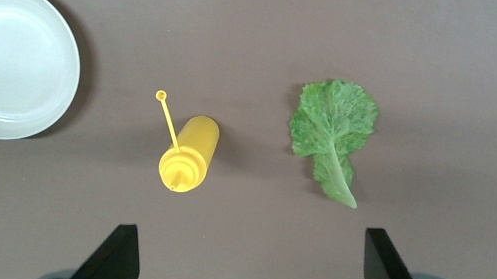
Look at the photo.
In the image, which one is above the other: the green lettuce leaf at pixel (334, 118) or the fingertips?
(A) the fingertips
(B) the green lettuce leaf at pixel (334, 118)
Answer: (B)
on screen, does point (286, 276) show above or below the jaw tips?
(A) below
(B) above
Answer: (A)
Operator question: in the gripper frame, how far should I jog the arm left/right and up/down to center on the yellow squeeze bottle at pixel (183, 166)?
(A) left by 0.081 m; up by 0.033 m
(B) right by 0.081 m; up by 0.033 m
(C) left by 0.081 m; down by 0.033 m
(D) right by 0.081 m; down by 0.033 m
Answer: (C)
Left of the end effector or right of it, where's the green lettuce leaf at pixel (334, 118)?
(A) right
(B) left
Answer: (A)
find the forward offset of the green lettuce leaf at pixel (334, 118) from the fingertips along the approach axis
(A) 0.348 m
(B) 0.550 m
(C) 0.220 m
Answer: (A)
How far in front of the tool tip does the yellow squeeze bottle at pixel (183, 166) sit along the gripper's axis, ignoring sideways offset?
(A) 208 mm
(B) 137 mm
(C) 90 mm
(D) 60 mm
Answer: (A)
